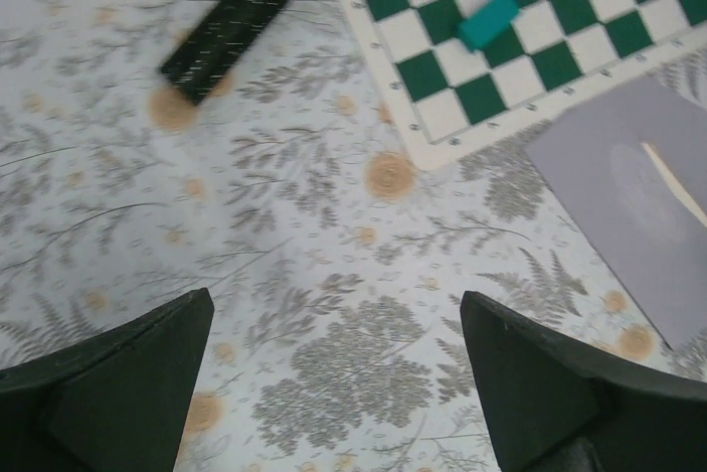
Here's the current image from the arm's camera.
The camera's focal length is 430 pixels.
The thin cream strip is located 37.6 centimetres from the end effector's fingertips.
